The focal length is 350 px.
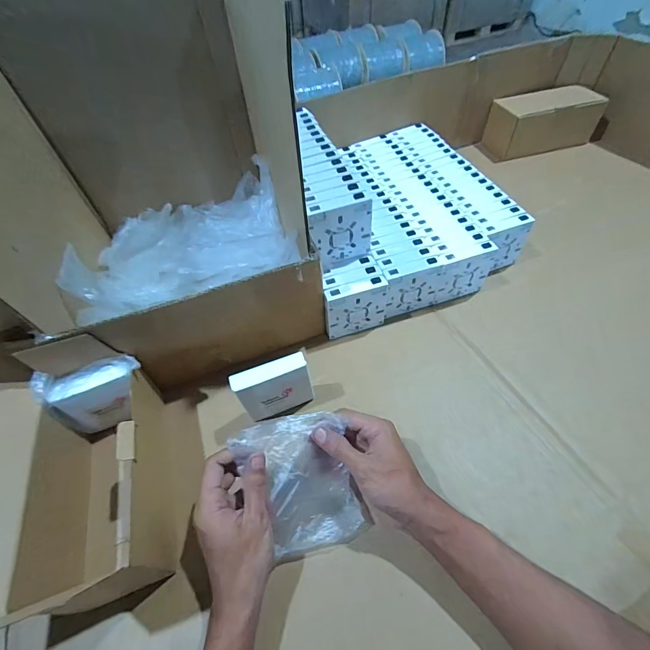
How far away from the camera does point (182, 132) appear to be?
0.534 metres

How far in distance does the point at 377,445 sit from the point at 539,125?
77.0 centimetres

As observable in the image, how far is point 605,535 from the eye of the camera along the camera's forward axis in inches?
13.82

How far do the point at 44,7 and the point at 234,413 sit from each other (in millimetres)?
516

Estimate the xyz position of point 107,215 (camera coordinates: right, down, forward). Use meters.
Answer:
(-0.346, -0.174, 0.555)

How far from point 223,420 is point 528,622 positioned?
366 mm

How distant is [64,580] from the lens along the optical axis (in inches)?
12.77

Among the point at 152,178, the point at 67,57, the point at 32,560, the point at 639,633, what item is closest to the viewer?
the point at 639,633

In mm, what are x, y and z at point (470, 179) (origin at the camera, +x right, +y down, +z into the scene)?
(247, -248, 593)

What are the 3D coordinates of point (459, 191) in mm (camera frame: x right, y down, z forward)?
(222, -220, 575)

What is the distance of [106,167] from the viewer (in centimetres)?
51.9

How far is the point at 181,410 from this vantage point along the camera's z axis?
0.468 metres

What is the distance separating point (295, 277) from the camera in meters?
0.404

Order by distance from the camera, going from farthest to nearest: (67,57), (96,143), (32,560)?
(96,143) > (67,57) > (32,560)

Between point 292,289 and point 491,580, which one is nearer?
point 491,580

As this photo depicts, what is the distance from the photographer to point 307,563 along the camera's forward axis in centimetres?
34.6

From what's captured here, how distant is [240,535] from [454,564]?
19.0cm

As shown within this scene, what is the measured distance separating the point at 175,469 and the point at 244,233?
0.337 m

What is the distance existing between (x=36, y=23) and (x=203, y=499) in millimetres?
548

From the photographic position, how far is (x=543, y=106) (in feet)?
2.328

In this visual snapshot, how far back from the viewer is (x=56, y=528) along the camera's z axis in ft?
1.098

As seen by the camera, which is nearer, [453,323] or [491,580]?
[491,580]

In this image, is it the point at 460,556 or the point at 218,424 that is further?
the point at 218,424
